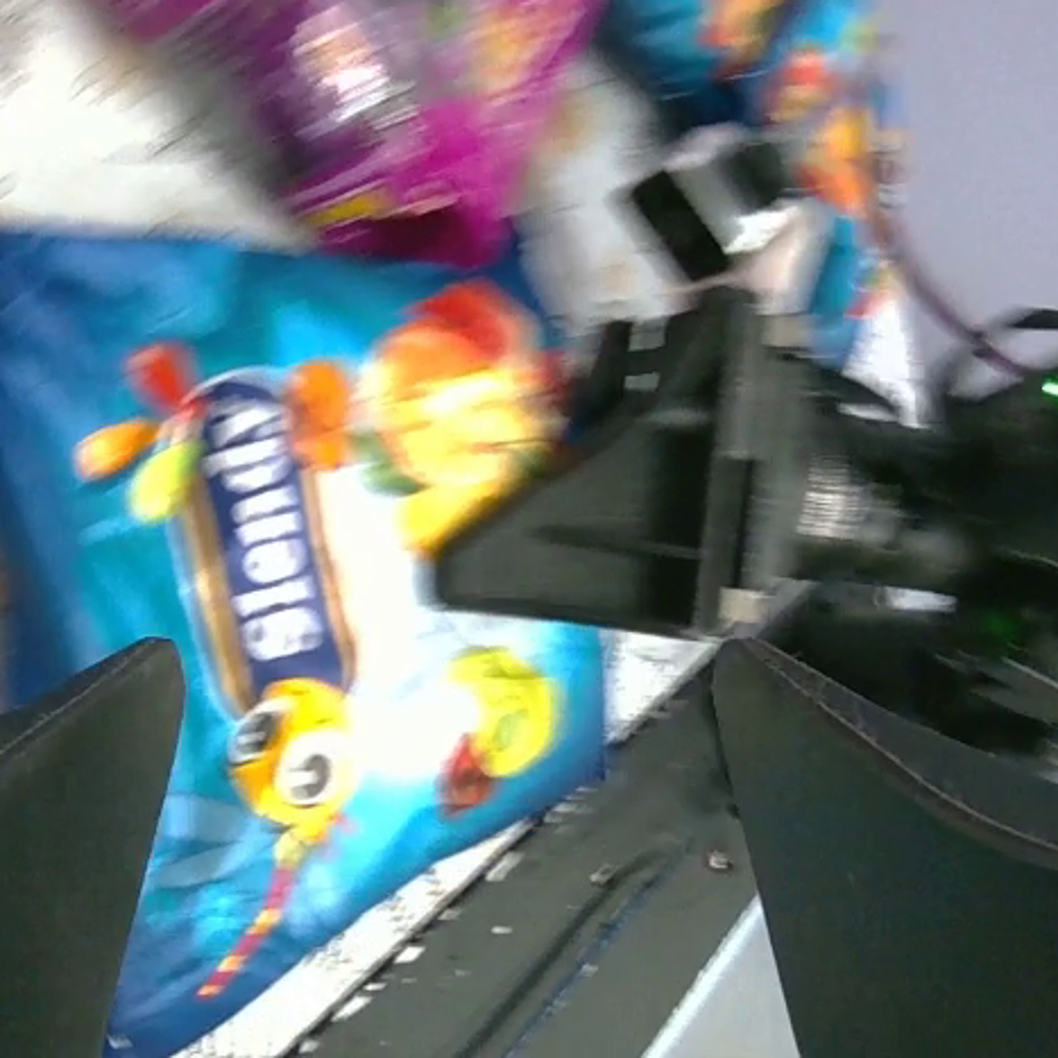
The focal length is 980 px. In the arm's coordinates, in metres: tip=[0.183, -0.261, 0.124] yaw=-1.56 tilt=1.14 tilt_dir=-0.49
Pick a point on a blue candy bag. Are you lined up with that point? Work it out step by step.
Blue candy bag: at (252, 413)
Going straight down, the gripper lands at: (147, 623)
Error right in the picture ≈ 0.025 m
Error up in the picture ≈ 0.050 m
Picture right, in the arm's axes = (cos(yaw), sin(yaw)) = (cos(-1.56), sin(-1.56)) = (0.011, -1.000)
Picture up, in the arm's axes = (-sin(yaw), cos(yaw)) = (1.000, 0.011)
Move = error right × picture right + error up × picture up = 0.025 × (0.011, -1.000) + 0.050 × (1.000, 0.011) = (0.050, -0.024) m
Goal = tip + move = (0.183, -0.261) + (0.050, -0.024) = (0.233, -0.285) m
Length of the move = √(0.050² + (-0.024)²) = 0.055 m
Lined up (within 0.02 m)? 0.055 ≥ 0.02, so no
